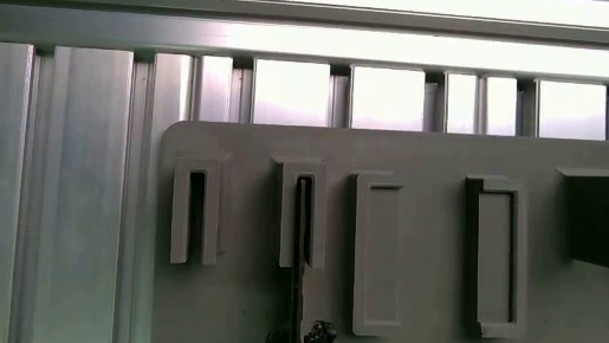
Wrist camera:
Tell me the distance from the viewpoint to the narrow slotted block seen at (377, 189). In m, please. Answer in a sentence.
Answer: From the viewpoint of this photo, the narrow slotted block seen at (377, 189) is 0.174 meters away.
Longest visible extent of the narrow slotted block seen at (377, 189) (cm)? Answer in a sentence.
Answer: The estimated length of the narrow slotted block seen at (377, 189) is 5.9 centimeters.
